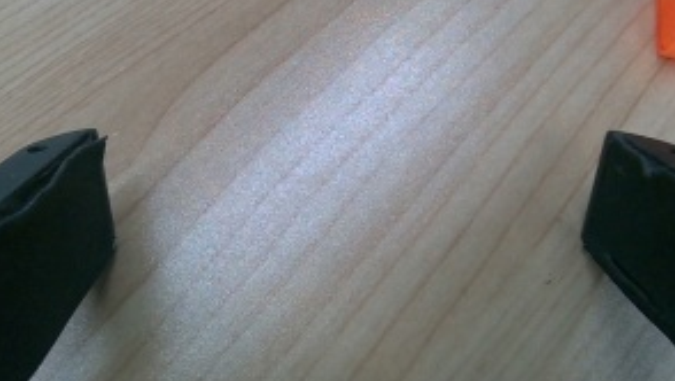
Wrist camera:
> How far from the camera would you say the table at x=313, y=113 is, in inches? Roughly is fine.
about 4 in
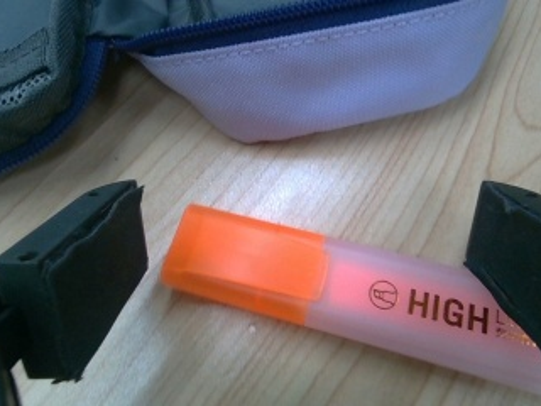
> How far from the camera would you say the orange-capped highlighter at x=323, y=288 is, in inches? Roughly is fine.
about 4 in
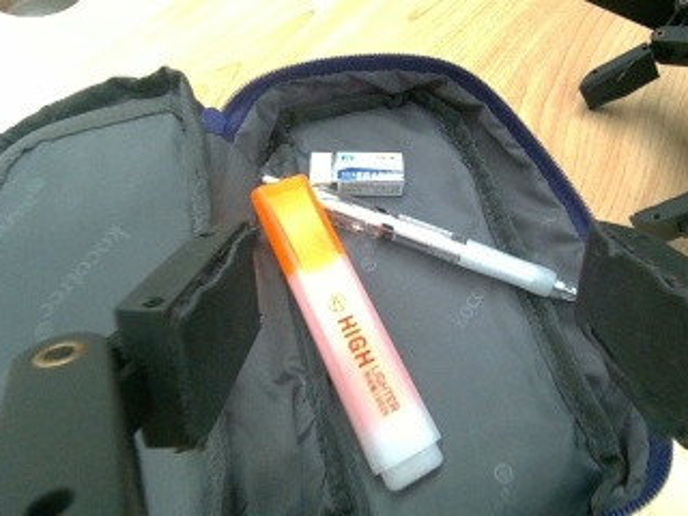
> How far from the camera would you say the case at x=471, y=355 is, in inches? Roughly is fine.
about 7 in
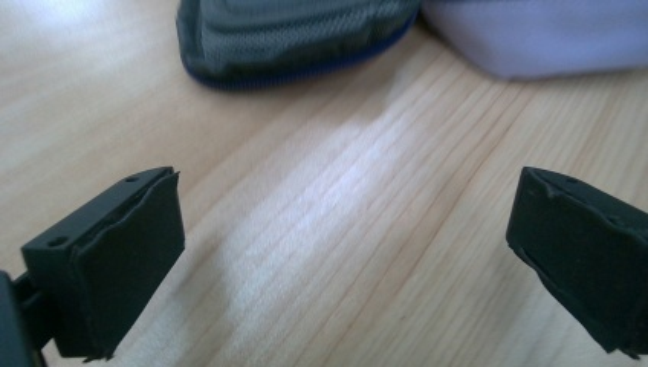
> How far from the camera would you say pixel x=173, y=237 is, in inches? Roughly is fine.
about 3 in
